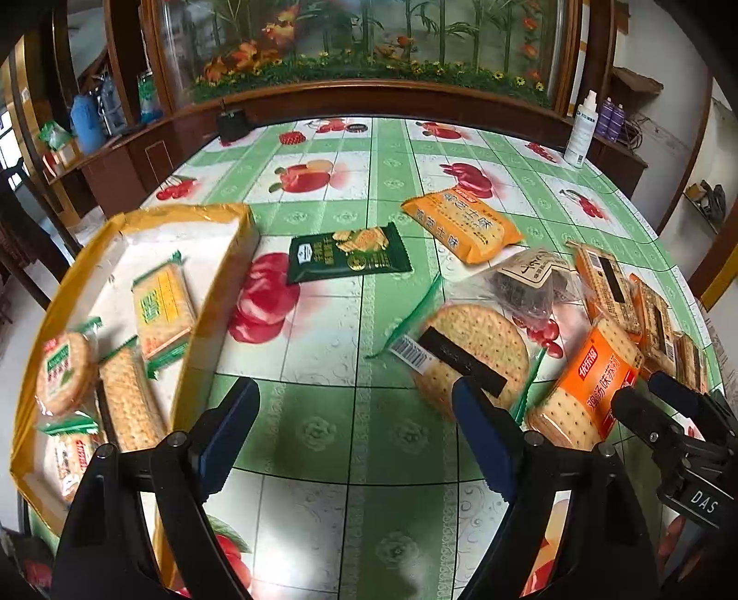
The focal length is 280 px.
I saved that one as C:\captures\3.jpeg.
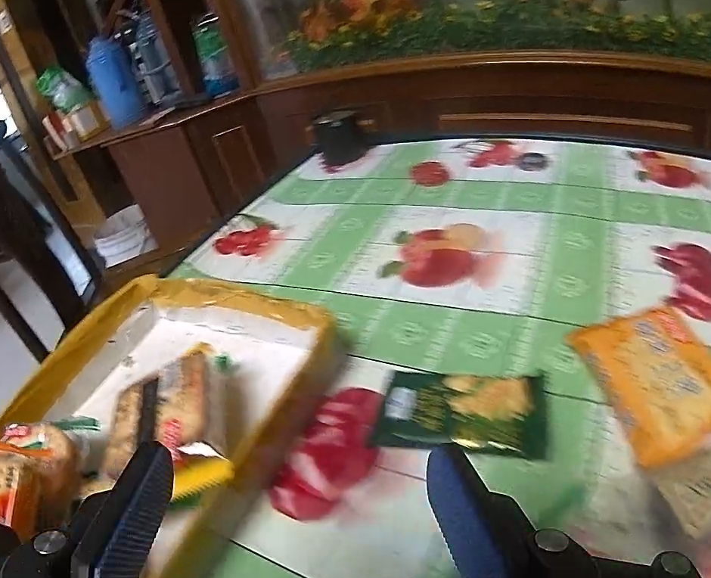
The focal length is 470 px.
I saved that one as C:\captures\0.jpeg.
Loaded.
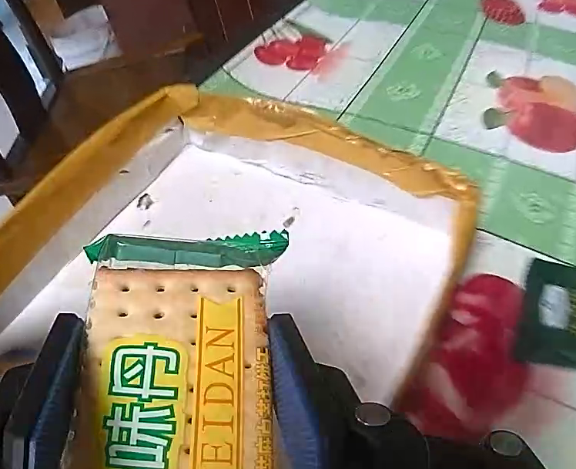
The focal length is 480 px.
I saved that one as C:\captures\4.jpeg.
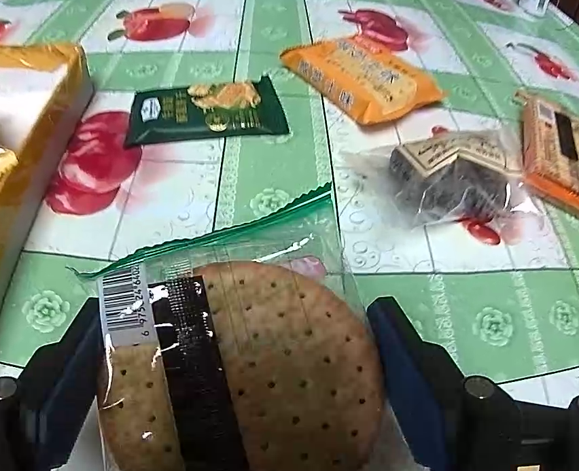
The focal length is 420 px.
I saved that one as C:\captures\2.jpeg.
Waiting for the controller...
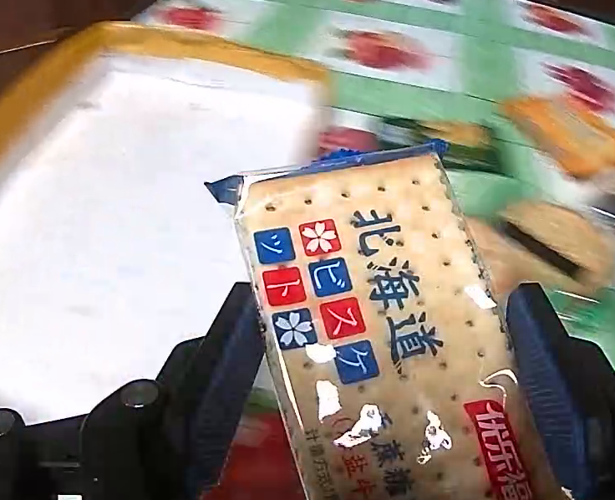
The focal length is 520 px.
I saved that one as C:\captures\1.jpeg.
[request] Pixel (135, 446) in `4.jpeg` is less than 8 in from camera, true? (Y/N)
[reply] Y.
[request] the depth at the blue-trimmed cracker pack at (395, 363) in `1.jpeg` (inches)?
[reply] Somewhere near 4.1 in.
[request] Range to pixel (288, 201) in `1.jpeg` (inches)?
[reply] It's roughly 4.8 in from the lens.
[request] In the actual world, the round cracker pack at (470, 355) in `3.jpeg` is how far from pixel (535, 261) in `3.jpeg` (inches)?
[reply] It's about 3.2 in.
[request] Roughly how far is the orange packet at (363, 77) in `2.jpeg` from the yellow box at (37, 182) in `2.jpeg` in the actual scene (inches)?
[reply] I get 7.9 in.
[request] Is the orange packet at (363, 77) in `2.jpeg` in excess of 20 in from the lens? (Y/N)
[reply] N.
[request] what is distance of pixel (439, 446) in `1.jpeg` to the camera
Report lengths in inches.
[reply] It's 3.8 in away.
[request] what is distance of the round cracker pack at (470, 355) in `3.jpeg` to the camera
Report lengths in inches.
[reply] Around 5.9 in.
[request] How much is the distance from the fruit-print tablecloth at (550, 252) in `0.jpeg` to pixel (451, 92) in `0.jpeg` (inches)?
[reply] Just about 35.4 in.
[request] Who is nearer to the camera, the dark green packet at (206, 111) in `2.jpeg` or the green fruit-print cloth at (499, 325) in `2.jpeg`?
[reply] The green fruit-print cloth is in front.
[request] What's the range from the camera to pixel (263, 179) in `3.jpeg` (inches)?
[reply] Around 12.3 in.
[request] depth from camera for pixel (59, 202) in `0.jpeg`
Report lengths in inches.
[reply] I'd estimate 74.3 in.
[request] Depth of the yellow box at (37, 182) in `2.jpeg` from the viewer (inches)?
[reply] Roughly 6.9 in.
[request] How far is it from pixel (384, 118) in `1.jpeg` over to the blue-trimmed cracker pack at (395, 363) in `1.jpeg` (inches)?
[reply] approx 11.1 in
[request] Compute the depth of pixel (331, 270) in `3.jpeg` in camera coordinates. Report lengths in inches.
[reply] Approximately 8.1 in.
